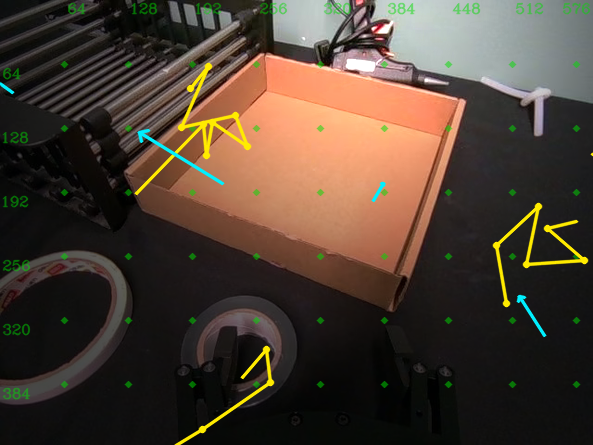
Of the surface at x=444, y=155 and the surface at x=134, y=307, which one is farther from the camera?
the surface at x=444, y=155

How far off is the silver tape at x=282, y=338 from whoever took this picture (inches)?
roughly 8.0 inches

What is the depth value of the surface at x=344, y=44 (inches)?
roughly 15.0 inches

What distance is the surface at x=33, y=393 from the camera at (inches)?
roughly 7.4 inches

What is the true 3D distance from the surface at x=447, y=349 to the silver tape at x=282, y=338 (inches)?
roughly 3.8 inches

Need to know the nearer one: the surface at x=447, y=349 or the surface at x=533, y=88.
the surface at x=447, y=349

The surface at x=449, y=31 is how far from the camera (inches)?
roughly 15.1 inches

